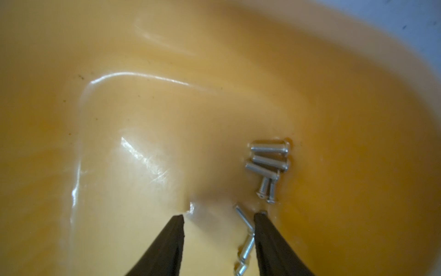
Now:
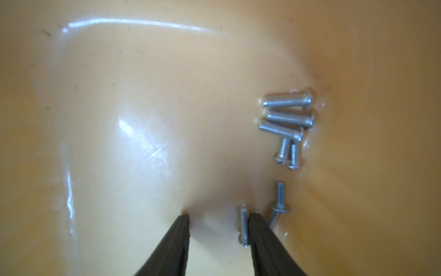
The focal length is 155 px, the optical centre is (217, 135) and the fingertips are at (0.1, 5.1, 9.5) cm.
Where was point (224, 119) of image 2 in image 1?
[218, 158]
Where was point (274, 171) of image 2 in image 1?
[255, 203]
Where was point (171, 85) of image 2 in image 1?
[175, 126]
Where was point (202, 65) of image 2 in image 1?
[203, 114]
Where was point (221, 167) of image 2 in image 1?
[212, 196]
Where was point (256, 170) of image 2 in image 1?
[240, 200]
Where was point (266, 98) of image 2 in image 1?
[253, 144]
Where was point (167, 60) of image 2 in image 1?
[175, 107]
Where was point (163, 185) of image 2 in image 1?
[159, 206]
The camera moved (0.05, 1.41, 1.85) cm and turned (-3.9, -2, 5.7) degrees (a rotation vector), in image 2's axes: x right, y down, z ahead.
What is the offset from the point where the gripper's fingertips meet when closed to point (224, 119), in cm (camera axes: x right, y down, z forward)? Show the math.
Match in image 1: (218, 158)
Lens distortion: small, but non-square pixels can throw off triangulation
Estimated depth ≈ 8.4 cm
Right of the camera = (x - centre x) · depth / focal length = (224 - 217) · 8.4 / 155 = 0.4 cm
Down from the camera = (y - centre y) · depth / focal length = (119 - 135) · 8.4 / 155 = -0.9 cm
From the fingertips = (right, down, depth) - fingertips = (0.4, -0.9, 8.4) - (0.1, 5.1, 9.5) = (0.3, -6.0, -1.1) cm
Would closing now pinch that exact spot? no
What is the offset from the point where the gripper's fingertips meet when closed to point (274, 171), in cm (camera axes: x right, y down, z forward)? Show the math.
Match in image 1: (255, 203)
Lens distortion: small, but non-square pixels can throw off triangulation
Estimated depth ≈ 9.3 cm
Right of the camera ≈ 3.4 cm
Down from the camera ≈ 2.0 cm
From the fingertips = (right, down, depth) - fingertips = (3.4, 2.0, 9.3) - (0.1, 5.1, 9.5) = (3.3, -3.1, -0.2) cm
Would closing now pinch that exact spot? no
